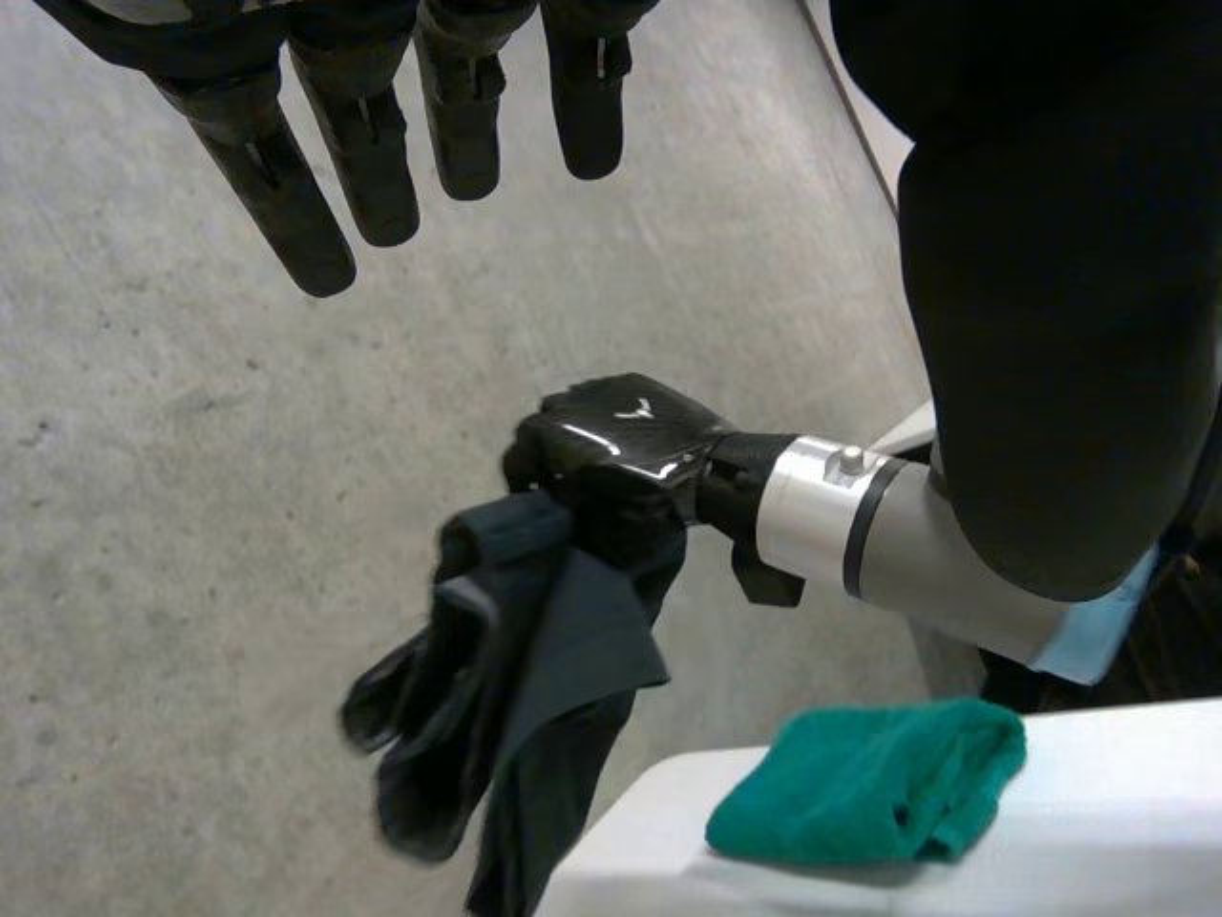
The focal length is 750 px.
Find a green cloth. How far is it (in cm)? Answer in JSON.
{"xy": [867, 782], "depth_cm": 55.9}
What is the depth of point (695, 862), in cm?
67.3
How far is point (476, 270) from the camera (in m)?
0.960
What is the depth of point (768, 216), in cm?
165.8
